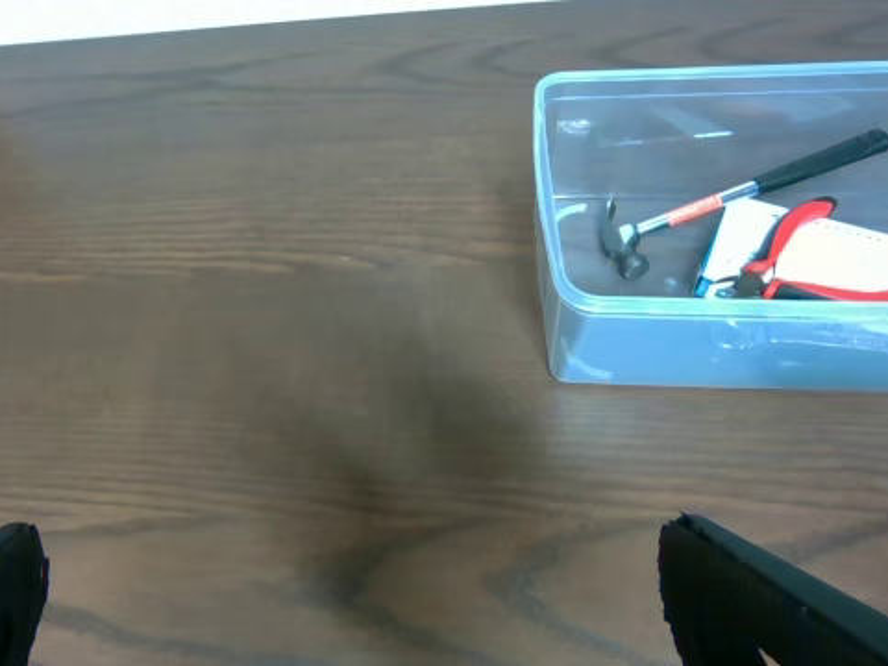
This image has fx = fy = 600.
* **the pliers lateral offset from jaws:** right: 230 mm
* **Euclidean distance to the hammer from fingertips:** 448 mm
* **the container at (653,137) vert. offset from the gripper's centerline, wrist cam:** up: 14 mm
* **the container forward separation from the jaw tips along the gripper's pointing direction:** 354 mm
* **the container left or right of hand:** right
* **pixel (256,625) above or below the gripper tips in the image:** below
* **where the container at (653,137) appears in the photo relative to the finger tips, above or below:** above
